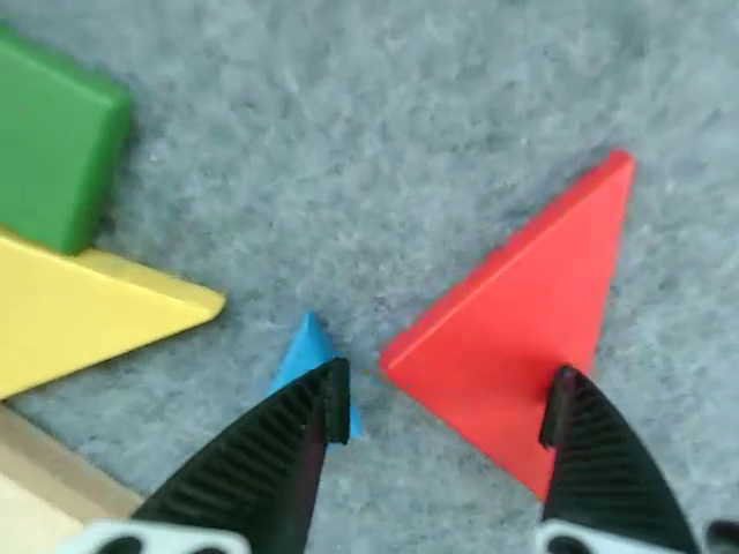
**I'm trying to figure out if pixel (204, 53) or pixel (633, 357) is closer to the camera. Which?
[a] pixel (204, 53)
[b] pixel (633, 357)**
a

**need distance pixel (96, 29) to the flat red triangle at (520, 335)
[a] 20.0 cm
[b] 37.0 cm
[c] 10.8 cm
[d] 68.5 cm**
c

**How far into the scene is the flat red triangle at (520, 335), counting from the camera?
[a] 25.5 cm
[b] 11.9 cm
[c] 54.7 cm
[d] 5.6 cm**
b

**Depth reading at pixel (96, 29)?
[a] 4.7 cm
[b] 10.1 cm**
b

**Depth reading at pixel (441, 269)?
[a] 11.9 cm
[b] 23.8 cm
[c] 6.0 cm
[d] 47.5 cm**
a

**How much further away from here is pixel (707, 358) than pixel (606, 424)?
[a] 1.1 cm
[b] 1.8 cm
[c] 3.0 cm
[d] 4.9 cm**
c

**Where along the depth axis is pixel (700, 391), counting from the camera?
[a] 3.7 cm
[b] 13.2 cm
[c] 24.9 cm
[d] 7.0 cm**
b

